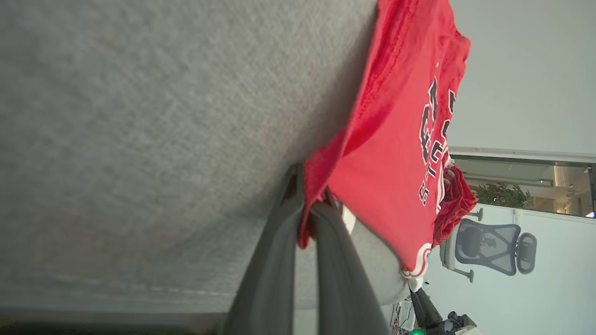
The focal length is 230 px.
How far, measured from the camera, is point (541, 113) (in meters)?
0.794

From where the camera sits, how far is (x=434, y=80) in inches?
9.41

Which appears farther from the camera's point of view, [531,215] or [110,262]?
[531,215]

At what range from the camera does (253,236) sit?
92 millimetres

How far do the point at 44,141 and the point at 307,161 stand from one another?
82mm

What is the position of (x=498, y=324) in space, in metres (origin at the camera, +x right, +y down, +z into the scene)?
(1.767, 1.450, 1.845)

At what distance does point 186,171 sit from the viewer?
0.064 m

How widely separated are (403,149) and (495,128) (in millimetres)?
1068

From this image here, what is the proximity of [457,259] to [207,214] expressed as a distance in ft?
7.730

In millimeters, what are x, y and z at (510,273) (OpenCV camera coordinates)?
(1656, 893, 1663)

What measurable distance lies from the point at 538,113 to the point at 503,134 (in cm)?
16.3

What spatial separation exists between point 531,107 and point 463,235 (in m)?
1.392

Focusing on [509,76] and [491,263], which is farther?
[491,263]

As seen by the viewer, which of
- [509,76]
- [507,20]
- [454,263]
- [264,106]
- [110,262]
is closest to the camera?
[110,262]

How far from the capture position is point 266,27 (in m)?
0.069

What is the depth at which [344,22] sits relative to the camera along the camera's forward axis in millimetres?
95

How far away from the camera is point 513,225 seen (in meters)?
1.693

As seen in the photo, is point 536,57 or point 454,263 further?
point 454,263

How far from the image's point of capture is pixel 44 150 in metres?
0.041

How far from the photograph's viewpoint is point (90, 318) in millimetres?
54

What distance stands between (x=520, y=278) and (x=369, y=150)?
264.6 cm

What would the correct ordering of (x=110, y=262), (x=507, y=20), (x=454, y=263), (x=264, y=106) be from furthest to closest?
(x=454, y=263)
(x=507, y=20)
(x=264, y=106)
(x=110, y=262)

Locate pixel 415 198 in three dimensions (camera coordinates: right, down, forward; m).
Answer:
(0.129, 0.043, 0.245)
